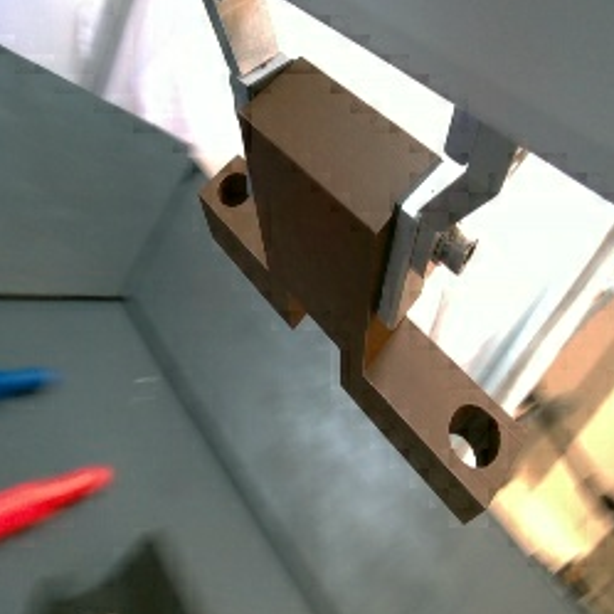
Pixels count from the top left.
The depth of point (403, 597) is forty centimetres.
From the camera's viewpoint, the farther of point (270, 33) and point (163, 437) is point (163, 437).
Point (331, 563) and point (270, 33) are thirty-nine centimetres apart.
